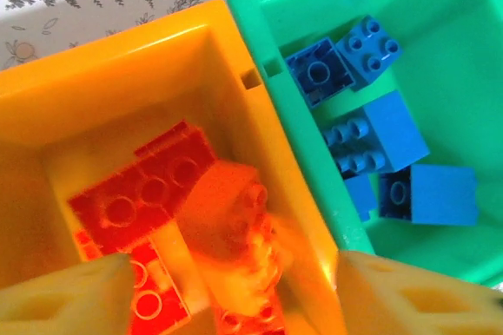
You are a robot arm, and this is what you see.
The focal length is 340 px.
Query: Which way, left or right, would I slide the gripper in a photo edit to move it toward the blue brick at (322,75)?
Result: right
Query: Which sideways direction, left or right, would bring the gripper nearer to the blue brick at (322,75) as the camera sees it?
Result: right
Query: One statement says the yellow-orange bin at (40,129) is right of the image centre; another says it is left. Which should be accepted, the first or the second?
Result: the second
